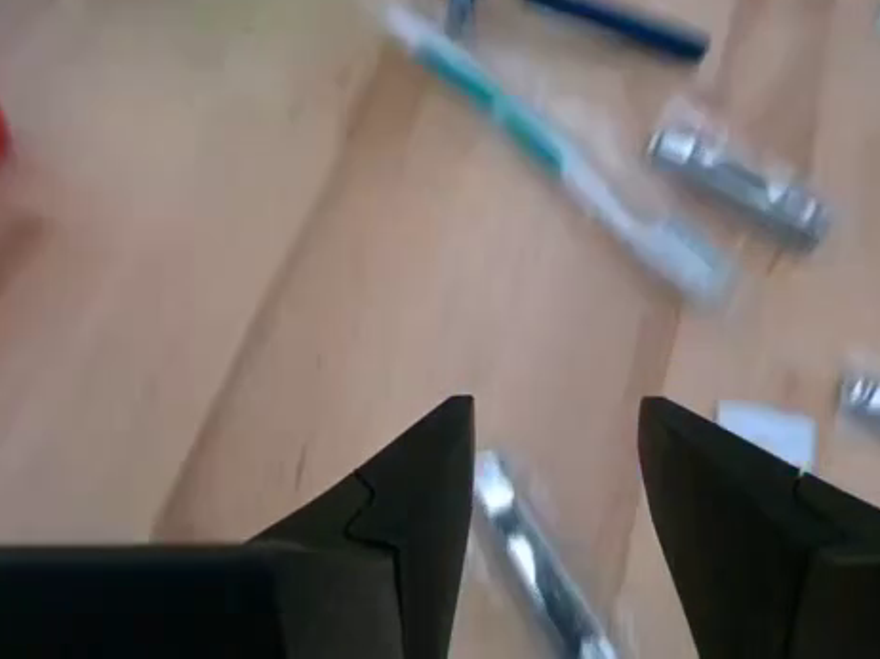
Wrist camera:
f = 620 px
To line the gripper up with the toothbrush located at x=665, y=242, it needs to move 5 cm to the right.
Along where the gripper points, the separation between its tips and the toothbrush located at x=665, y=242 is 13 cm.
